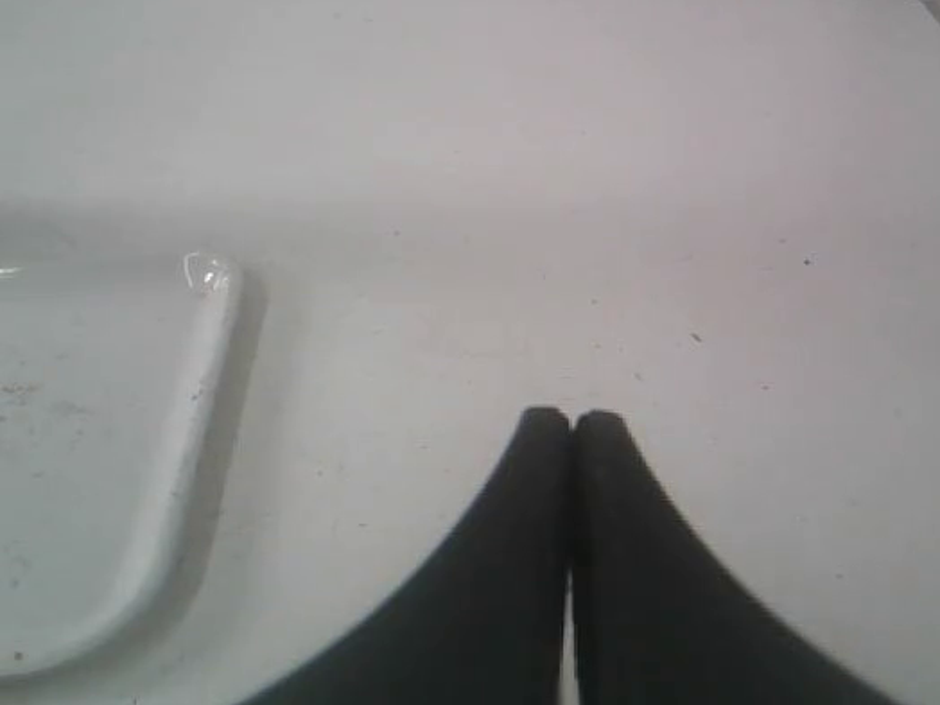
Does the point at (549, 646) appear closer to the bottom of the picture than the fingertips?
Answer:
yes
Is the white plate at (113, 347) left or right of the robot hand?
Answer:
left
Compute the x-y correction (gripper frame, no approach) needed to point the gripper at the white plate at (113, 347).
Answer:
left 183mm, down 95mm
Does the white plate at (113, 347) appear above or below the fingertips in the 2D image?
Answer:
above
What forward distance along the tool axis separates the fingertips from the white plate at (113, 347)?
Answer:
226mm
